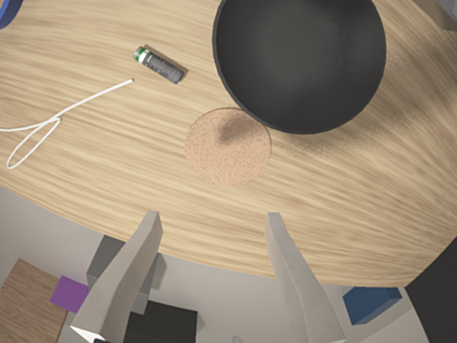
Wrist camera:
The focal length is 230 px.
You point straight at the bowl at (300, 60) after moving 77 mm right and 94 mm up.
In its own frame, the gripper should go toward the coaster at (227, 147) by 8 mm right and 1 mm up.
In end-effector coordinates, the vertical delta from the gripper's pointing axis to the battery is 90 mm up.
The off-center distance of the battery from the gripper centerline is 53 mm left.
